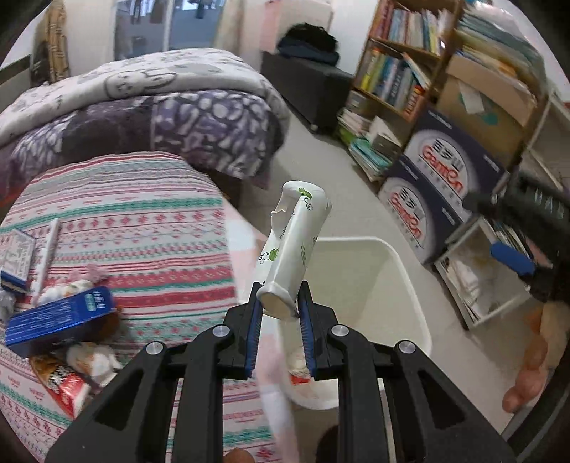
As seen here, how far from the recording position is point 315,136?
1.168m

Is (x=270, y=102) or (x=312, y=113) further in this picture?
(x=312, y=113)

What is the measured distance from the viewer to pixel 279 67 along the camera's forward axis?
1.403 metres

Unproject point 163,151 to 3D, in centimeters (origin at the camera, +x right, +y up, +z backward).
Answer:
(-25.5, 18.3, -40.4)

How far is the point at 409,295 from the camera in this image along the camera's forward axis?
0.289 metres

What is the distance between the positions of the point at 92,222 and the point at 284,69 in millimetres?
1661

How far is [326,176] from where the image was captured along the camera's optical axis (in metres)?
0.919

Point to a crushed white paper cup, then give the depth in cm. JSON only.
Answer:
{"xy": [292, 249], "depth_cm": 10.9}

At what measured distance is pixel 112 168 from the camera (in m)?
0.325

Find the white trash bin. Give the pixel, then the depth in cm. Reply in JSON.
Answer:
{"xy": [380, 291], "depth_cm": 36.0}

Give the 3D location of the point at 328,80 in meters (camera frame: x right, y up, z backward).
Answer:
(0.245, 0.796, -0.899)

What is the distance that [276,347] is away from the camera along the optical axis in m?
0.211

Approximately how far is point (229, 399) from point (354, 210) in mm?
771

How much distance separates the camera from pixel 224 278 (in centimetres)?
25.0

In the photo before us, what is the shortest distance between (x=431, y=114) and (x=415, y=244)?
1.620 feet

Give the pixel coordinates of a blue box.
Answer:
(57, 320)

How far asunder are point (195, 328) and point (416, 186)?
32.02 inches

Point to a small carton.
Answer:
(15,256)

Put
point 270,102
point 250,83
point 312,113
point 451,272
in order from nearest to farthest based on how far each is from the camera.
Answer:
point 250,83 → point 270,102 → point 451,272 → point 312,113

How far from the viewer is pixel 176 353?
66 millimetres

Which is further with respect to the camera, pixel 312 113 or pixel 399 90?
pixel 312 113

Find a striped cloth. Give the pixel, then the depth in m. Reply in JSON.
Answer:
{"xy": [135, 228], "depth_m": 0.264}
